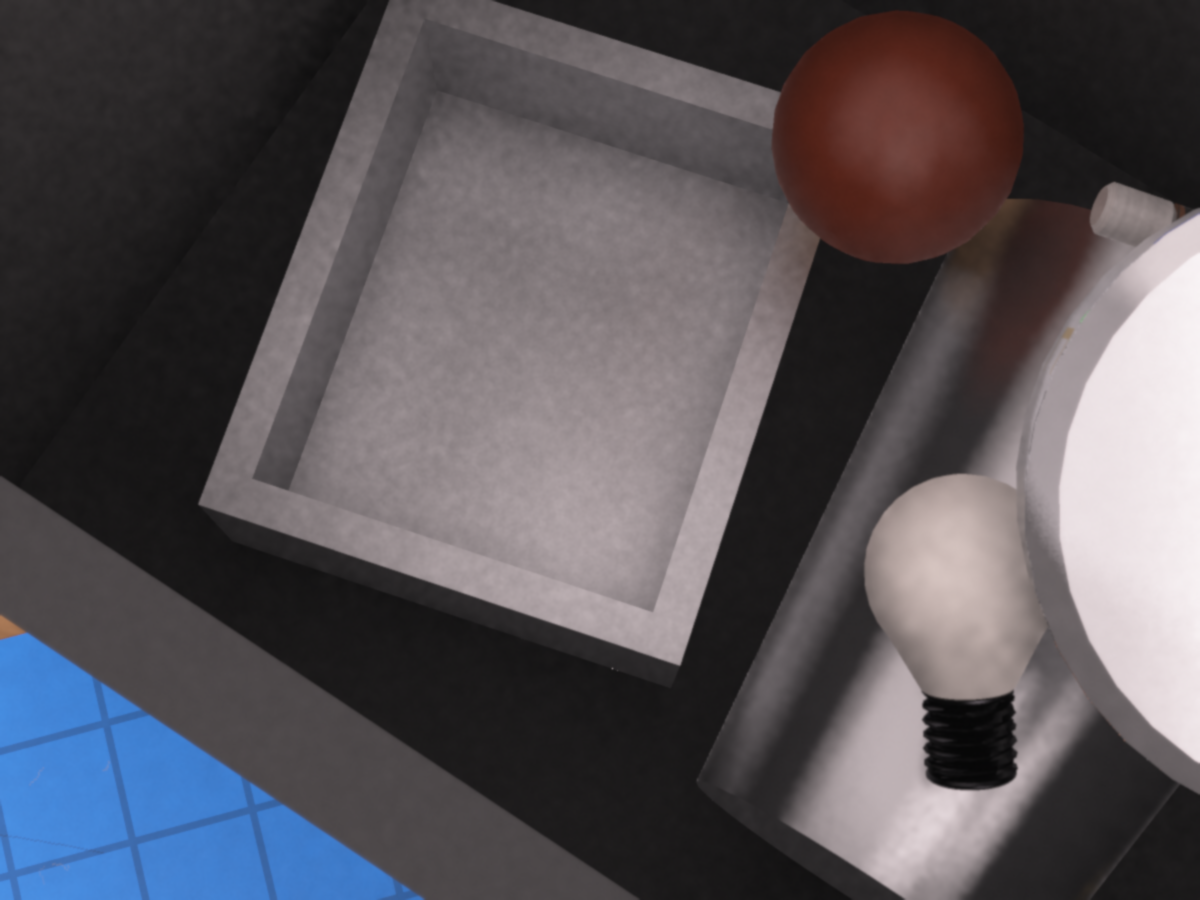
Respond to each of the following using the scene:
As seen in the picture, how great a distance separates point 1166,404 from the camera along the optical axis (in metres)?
0.28

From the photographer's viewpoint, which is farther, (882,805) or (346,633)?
(346,633)

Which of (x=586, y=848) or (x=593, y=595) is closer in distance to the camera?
(x=593, y=595)

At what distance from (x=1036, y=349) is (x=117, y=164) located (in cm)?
15.6

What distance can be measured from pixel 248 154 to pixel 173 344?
0.131 ft

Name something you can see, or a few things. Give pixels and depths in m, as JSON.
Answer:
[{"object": "tray", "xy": [523, 335], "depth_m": 0.425}]

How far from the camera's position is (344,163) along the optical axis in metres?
0.39

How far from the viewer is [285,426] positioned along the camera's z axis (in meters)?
0.40

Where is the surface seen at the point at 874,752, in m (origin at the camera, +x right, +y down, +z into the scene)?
(0.042, 0.046, 0.337)

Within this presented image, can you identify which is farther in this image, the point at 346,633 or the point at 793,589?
the point at 346,633

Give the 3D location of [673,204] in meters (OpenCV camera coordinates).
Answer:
(0.014, -0.048, 0.431)

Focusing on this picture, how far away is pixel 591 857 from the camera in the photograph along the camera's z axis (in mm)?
407

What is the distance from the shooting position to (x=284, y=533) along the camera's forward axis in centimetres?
38.1

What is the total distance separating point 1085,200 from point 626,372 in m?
0.10

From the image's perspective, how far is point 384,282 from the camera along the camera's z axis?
1.400ft

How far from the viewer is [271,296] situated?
1.408 ft

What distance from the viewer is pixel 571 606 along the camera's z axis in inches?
14.89

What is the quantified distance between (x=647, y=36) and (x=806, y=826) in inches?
6.92
